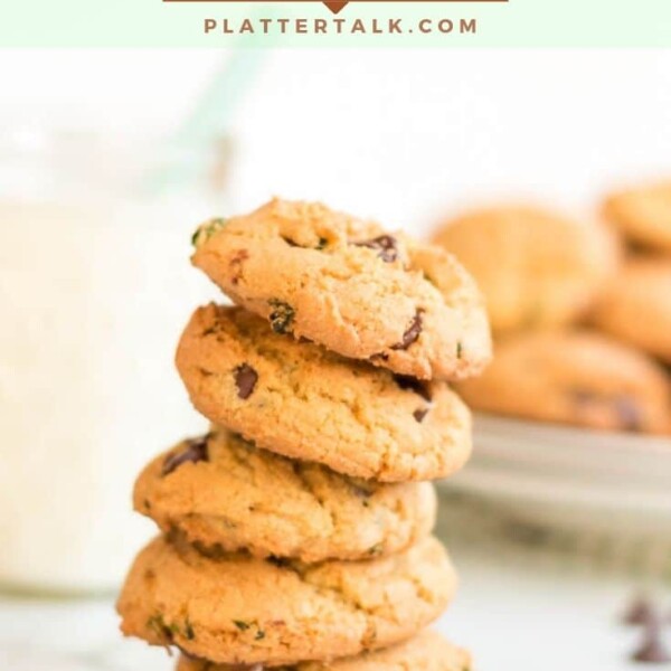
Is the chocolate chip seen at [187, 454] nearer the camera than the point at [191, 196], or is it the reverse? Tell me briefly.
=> It's the chocolate chip seen at [187, 454].
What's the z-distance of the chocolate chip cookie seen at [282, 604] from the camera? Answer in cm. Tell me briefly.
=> Looks like 40.5 cm.
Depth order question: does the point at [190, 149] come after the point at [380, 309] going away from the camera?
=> yes
